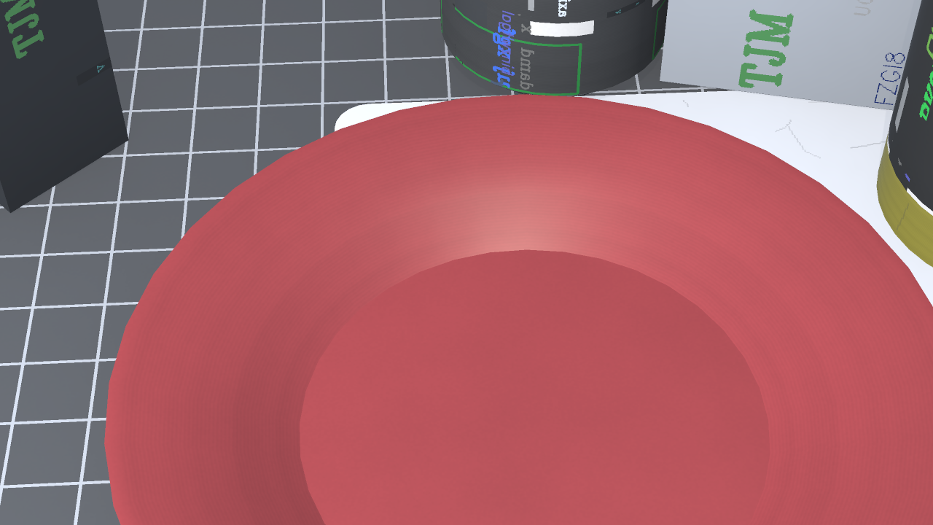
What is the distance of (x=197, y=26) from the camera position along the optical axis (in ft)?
1.47

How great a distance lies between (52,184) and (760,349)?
182 mm

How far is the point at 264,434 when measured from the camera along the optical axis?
344mm

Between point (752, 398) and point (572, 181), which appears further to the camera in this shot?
point (572, 181)

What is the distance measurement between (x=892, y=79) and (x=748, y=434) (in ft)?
0.39

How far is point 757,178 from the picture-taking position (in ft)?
1.25

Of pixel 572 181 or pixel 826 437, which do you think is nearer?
pixel 826 437

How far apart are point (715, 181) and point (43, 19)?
0.539ft

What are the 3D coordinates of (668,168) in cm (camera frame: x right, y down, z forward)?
(4.9, -2.3, 38.7)

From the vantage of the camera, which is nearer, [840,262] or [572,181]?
[840,262]

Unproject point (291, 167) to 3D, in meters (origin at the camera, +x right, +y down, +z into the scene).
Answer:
(-0.042, -0.023, 0.383)

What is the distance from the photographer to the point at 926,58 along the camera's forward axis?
358 mm

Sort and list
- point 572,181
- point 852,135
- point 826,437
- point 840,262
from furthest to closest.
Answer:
point 852,135, point 572,181, point 840,262, point 826,437

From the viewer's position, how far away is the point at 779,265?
14.54 inches

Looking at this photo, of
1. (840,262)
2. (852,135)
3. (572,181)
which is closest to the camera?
(840,262)

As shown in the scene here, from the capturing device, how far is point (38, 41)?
37.6 cm

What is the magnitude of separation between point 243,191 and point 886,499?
0.533 ft

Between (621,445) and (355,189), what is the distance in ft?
0.30

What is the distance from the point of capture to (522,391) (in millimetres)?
355

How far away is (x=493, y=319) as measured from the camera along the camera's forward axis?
37.0 cm

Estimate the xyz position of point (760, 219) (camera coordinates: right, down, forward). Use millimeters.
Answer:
(70, -10, 376)

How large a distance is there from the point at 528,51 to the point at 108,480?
0.15 m

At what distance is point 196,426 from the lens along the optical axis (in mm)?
338
